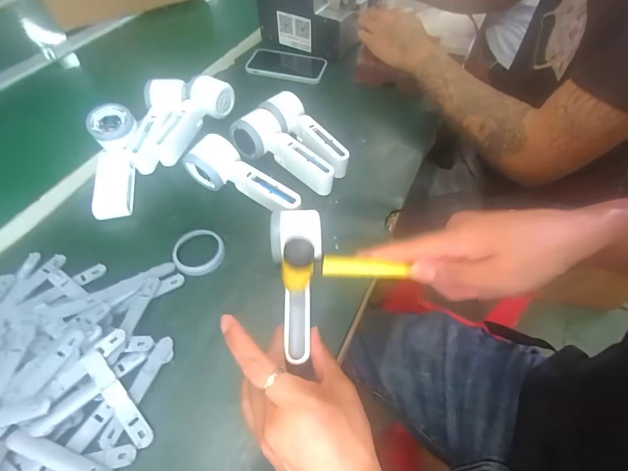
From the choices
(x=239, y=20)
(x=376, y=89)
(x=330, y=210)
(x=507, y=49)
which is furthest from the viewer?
(x=239, y=20)

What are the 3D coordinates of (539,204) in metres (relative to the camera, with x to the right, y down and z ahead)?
(0.388, -0.055, 0.571)

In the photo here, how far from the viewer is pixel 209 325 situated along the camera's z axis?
358 millimetres

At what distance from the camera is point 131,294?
0.365 m

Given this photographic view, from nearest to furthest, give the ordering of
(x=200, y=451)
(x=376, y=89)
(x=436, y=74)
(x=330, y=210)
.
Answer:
(x=200, y=451) → (x=330, y=210) → (x=436, y=74) → (x=376, y=89)

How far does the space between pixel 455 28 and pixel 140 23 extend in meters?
0.698

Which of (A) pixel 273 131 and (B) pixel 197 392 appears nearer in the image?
(B) pixel 197 392

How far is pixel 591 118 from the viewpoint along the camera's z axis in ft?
1.195

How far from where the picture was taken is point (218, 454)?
29.2 cm

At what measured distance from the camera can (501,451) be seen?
0.388m

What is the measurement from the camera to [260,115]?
0.473 meters

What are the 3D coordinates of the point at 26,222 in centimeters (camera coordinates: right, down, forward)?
(-36.7, -1.8, 43.8)

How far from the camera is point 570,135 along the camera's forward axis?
0.382 metres

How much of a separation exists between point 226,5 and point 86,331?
1.169 m

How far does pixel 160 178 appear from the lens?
0.478 meters

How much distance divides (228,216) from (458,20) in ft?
2.124

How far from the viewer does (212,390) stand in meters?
0.323

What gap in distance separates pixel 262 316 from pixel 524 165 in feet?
1.253

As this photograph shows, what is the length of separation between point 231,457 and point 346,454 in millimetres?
108

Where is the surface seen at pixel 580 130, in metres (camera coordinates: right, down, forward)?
(0.305, -0.120, 0.375)

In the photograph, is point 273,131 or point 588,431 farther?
point 273,131

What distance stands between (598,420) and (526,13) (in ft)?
3.767
